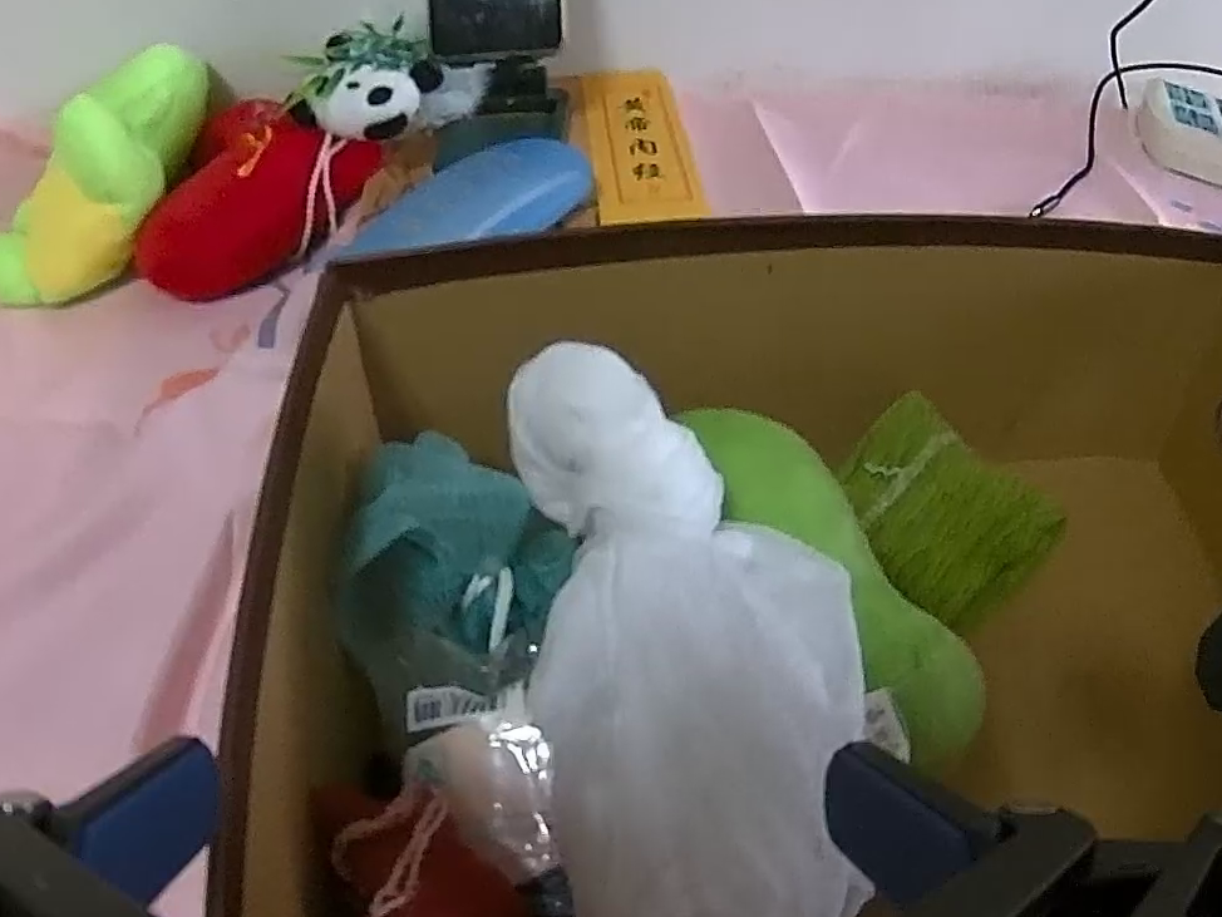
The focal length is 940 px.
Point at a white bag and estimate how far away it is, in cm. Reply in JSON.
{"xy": [690, 691], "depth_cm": 18.2}
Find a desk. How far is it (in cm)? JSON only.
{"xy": [0, 466], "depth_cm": 39.2}
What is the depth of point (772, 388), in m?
0.30
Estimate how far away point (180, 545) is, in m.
0.35
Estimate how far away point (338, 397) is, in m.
0.26
